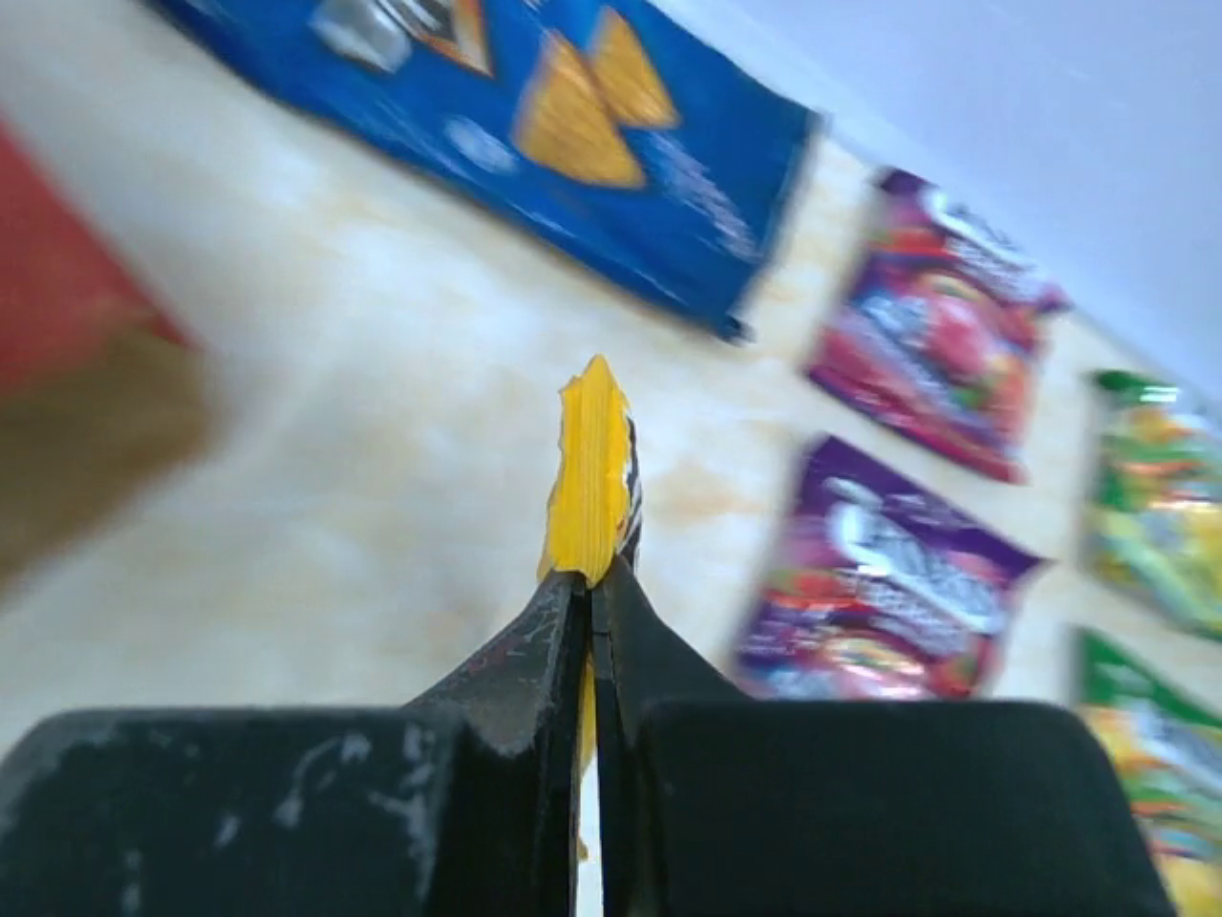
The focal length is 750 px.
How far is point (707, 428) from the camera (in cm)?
35.8
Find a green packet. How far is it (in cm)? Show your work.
Position in the image: (1156, 505)
Edges: (1154, 381), (1154, 604)
Size in the image = 604 - 381 = 223 px
Real size: about 13.7 cm
Depth = focal length * real size / size in the image = 750 * 13.7 / 223 = 46.1 cm
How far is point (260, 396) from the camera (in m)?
0.29
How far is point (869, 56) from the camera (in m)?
0.43
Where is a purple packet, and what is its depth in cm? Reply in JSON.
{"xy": [888, 587], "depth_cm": 34.0}
